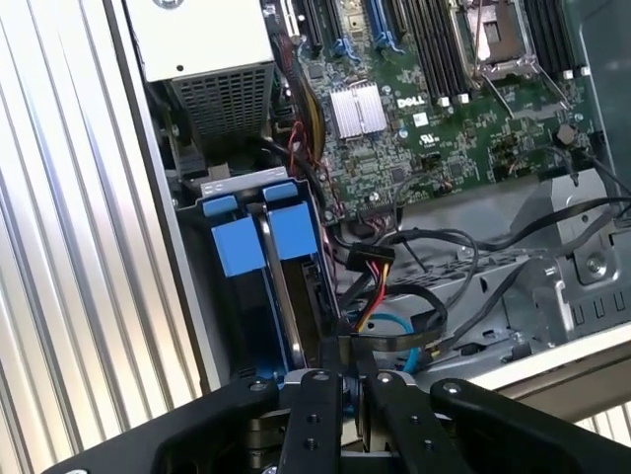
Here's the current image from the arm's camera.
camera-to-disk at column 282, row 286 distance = 8 inches
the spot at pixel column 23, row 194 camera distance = 13 inches
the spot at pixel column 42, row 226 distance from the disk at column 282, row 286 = 10 inches
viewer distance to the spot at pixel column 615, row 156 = 15 inches
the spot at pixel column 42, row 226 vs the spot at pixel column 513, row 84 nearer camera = the spot at pixel column 42, row 226
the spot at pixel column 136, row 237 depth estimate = 14 inches
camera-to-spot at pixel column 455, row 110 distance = 15 inches
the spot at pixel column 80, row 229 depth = 13 inches
